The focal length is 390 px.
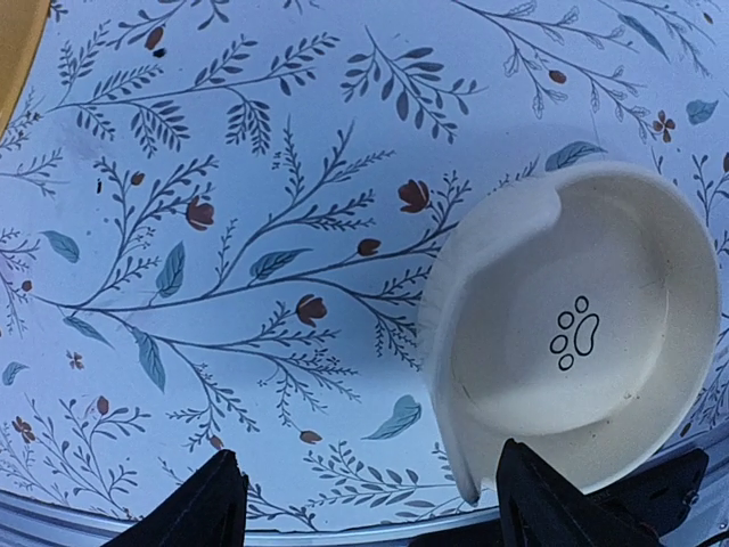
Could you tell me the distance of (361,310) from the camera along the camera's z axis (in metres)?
0.15

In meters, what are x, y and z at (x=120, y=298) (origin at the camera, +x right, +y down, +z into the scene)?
(-0.105, 0.011, 0.142)

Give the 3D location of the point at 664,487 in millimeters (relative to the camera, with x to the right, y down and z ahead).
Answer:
(187, 135, 167)

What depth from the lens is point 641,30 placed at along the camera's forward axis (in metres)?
0.13

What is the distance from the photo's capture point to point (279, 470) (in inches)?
6.20

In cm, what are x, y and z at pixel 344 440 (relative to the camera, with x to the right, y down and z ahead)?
(-0.9, 7.2, 15.5)

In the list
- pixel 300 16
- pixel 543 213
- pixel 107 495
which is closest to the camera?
pixel 543 213

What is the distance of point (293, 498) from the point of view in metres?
0.16

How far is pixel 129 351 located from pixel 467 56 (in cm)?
18.6

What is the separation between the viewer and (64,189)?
0.13 metres

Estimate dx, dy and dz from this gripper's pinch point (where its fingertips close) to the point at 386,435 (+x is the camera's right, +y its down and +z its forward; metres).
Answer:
(0.007, 0.018, 0.062)

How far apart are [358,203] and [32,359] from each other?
0.605ft

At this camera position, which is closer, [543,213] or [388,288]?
[543,213]

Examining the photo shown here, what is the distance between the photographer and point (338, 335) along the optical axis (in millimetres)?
147

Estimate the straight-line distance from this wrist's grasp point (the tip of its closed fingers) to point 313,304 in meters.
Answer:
0.07

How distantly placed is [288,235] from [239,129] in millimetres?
45

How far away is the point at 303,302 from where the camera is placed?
145 millimetres

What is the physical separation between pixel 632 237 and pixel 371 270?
0.367ft

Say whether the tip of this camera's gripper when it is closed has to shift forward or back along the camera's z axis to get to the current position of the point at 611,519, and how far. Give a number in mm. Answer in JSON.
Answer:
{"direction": "back", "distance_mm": 40}

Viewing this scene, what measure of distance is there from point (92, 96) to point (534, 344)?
0.21 m

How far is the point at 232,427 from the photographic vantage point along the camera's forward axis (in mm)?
153

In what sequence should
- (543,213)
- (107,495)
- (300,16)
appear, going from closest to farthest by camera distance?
(543,213) < (300,16) < (107,495)

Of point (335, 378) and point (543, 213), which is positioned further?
point (335, 378)

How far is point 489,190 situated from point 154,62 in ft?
0.47

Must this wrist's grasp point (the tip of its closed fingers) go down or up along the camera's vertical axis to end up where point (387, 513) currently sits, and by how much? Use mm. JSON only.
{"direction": "down", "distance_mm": 65}

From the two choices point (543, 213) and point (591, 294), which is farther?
point (591, 294)

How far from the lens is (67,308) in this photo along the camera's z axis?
0.14m
